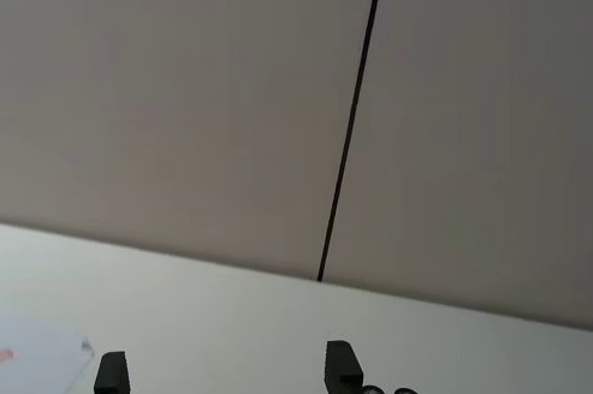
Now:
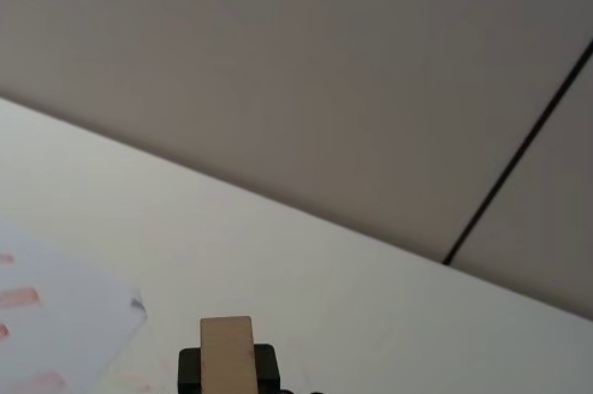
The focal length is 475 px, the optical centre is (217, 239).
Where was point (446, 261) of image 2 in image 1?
[319, 277]
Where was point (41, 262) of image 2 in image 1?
[11, 330]
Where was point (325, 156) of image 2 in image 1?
[214, 218]
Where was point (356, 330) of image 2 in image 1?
[250, 337]
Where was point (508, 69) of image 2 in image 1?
[312, 140]
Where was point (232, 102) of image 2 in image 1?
[140, 192]
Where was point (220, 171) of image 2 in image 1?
[143, 243]
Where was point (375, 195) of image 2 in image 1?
[256, 239]
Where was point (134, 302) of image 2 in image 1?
[83, 344]
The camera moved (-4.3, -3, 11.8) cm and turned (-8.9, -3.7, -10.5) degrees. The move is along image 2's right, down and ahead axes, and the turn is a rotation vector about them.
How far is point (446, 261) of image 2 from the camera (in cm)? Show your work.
Same point in image 1: (319, 277)
Lens distortion: small
Without the rotation = (319, 277) rotated by (8.9, 3.7, 10.5) degrees = (349, 225)
Shift in x = 349 − 446 = -97 px
Pixels from centre = 349 − 217 = 132 px
Depth = (focal length × move right − pixels from centre × move ahead) / shift = (475 × (-4.3) − 132 × 11.8) / (-97) = (-2042.5 − 1557.6) / (-97) = -3600.1 / (-97) = 37.1 cm
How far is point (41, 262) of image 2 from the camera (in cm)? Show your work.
Same point in image 1: (11, 330)
Lens distortion: small
Without the rotation = (11, 330) rotated by (8.9, 3.7, 10.5) degrees = (43, 220)
Shift in y = 220 − 262 = -42 px
Pixels from centre = 220 − 239 = -19 px
Depth = (focal length × move down − pixels from centre × move ahead) / shift = (475 × (-3) − (-19) × 11.8) / (-42) = (-1425 − (-224.2)) / (-42) = -1200.8 / (-42) = 28.6 cm
